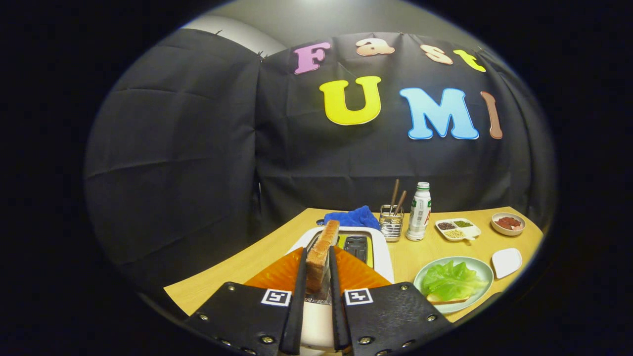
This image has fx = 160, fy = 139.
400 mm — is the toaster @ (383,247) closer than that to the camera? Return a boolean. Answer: True
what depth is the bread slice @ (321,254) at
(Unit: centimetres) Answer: Somewhere near 12.3 cm.
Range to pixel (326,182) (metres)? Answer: Close to 0.787 m.
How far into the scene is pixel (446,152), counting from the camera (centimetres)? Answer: Estimated at 53.3 cm.
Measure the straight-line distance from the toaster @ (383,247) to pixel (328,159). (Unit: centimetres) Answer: About 63.2 cm.
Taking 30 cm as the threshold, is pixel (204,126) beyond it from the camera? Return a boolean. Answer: True
